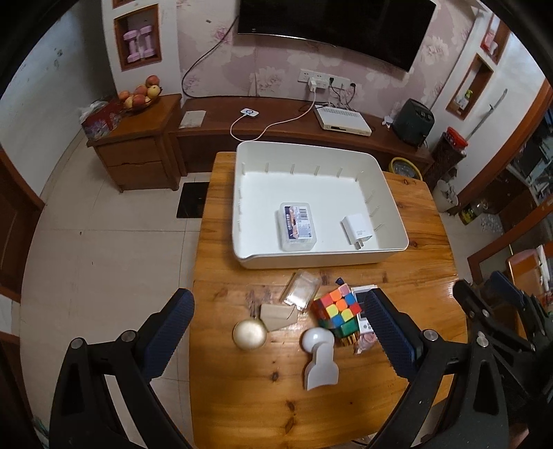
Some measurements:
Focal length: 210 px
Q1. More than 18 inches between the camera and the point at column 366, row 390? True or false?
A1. false

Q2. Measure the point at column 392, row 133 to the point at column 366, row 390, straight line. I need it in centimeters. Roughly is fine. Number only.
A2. 149

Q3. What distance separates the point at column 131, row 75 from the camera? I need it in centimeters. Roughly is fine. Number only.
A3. 76

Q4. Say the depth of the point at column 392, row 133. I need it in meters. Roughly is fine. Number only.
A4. 1.21

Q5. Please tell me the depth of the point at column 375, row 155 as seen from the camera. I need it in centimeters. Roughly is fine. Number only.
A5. 116

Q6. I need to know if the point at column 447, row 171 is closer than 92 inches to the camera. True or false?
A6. true

